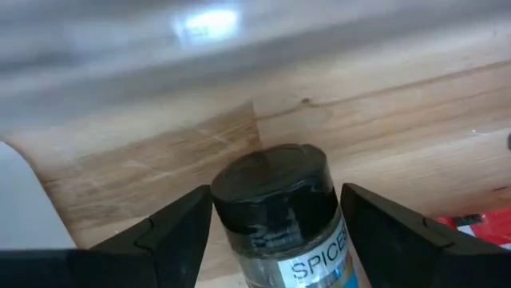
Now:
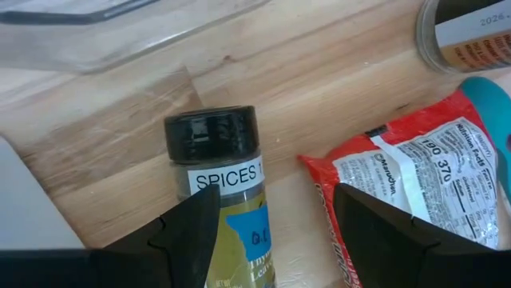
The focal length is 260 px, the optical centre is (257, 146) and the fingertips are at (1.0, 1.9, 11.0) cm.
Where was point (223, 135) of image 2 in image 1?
[291, 222]
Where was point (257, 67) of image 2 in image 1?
[340, 117]
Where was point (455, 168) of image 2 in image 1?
out of view
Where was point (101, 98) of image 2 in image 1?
[143, 127]
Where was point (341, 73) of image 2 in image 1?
[440, 138]
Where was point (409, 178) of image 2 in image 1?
out of view
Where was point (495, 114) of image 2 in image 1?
out of view
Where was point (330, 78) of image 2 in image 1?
[425, 143]
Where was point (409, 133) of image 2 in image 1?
[507, 232]
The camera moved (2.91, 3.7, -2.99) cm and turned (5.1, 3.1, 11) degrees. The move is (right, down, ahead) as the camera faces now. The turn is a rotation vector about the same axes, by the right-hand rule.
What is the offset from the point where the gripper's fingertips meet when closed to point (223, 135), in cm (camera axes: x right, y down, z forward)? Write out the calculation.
Match in image 1: (291, 222)
Lens distortion: small
Without the rotation = (291, 222) rotated by (-5.1, -3.1, -11) degrees = (294, 240)
Disparity in y = 240 - 135 = 105 px
Pixels from centre = 240 - 146 = 94 px
Depth = (focal length * move down - pixels from centre * move ahead) / disparity = (260 * 3.7 - 94 * (-2.99)) / 105 = (962 - (-281.06)) / 105 = 1243.06 / 105 = 11.8 cm
Right of the camera = (x - centre x) * depth / focal length = (223 - 257) * 11.8 / 260 = -1.5 cm
Down from the camera = (y - centre y) * depth / focal length = (135 - 146) * 11.8 / 260 = -0.5 cm
Offset = (right, down, depth) - fingertips = (-1.5, -0.5, 11.8) - (1.0, 1.9, 11.0) = (-2.5, -2.4, 0.8) cm
Would closing now pinch that exact spot? no
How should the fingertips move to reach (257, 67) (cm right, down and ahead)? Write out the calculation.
Match in image 1: (340, 117)
Lens distortion: small
Without the rotation = (340, 117) rotated by (-5.1, -3.1, -11) degrees = (320, 127)
Disparity in x = 320 - 257 = 63 px
Pixels from centre = 320 - 257 = 63 px
Depth = (focal length * move right - pixels from centre * move ahead) / disparity = (260 * 2.91 - 63 * (-2.99)) / 63 = (756.6 - (-188.37)) / 63 = 944.97 / 63 = 15.0 cm
Right of the camera = (x - centre x) * depth / focal length = (257 - 257) * 15.0 / 260 = 0.0 cm
Down from the camera = (y - centre y) * depth / focal length = (67 - 146) * 15.0 / 260 = -4.6 cm
Offset = (right, down, depth) - fingertips = (0.0, -4.6, 15.0) - (1.0, 1.9, 11.0) = (-1.0, -6.5, 4.0) cm
Would closing now pinch that exact spot? no
